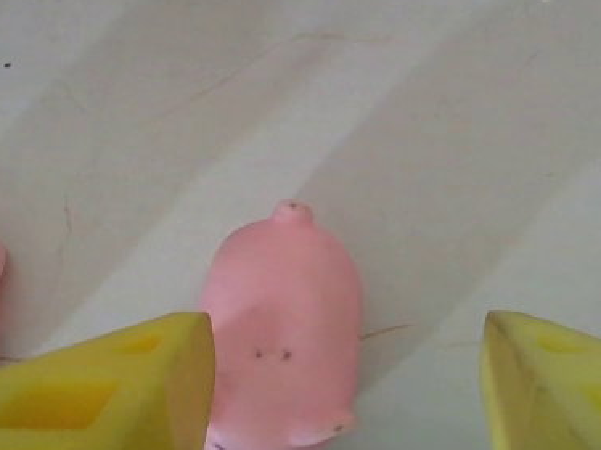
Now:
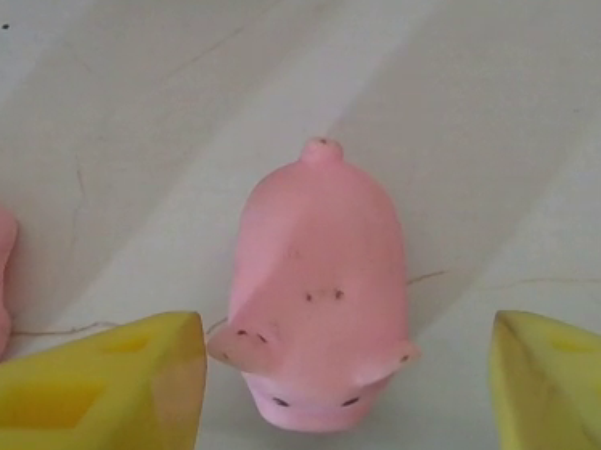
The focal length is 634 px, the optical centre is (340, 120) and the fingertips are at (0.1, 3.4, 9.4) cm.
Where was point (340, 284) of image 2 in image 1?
[290, 345]
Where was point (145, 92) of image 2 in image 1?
[133, 135]
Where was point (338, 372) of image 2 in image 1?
[276, 429]
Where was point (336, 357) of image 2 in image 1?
[277, 415]
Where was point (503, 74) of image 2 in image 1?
[478, 135]
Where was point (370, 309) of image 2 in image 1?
[316, 372]
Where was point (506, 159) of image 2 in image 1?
[475, 219]
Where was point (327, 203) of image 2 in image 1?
[287, 265]
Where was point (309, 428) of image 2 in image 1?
out of view
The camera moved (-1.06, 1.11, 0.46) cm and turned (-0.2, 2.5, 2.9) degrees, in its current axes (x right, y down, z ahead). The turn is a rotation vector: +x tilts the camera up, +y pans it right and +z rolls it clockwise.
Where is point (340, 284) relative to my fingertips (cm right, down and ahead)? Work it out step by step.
In image 1: (290, 345)
Lens distortion: small
Without the rotation = (290, 345) rotated by (0.2, -2.5, -2.9) degrees = (274, 346)
Parallax in x = 274 − 340 = -66 px
Pixels from centre = 274 − 340 = -66 px
Depth = (focal length × move right − pixels from centre × move ahead) ÷ parallax = (634 × (-1.06) − (-66) × 0.46) ÷ (-66) = (-672.04 − (-30.36)) ÷ (-66) = -641.68 ÷ (-66) = 9.7 cm
Right of the camera = (x − centre x) × depth ÷ focal length = (340 − 340) × 9.7 ÷ 634 = 0.0 cm
Down from the camera = (y − centre y) × depth ÷ focal length = (284 − 120) × 9.7 ÷ 634 = 2.5 cm
From the fingertips = (right, down, depth) − fingertips = (0.0, 2.5, 9.7) − (0.1, 3.4, 9.4) = (-0.1, -0.9, 0.3) cm
Between the fingers? maybe
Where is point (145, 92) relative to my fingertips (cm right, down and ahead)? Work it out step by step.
In image 1: (133, 135)
Lens distortion: small
Without the rotation = (133, 135) rotated by (0.2, -2.5, -2.9) degrees = (103, 144)
Parallax in y = 144 − 92 = 52 px
Pixels from centre = 144 − 120 = 24 px
Depth = (focal length × move down − pixels from centre × move ahead) ÷ parallax = (634 × 1.11 − 24 × 0.46) ÷ 52 = (703.74 − 11.04) ÷ 52 = 692.7 ÷ 52 = 13.3 cm
Right of the camera = (x − centre x) × depth ÷ focal length = (145 − 340) × 13.3 ÷ 634 = -4.1 cm
Down from the camera = (y − centre y) × depth ÷ focal length = (92 − 120) × 13.3 ÷ 634 = -0.6 cm
From the fingertips = (right, down, depth) − fingertips = (-4.1, -0.6, 13.3) − (0.1, 3.4, 9.4) = (-4.2, -4.0, 3.9) cm
Between the fingers? no
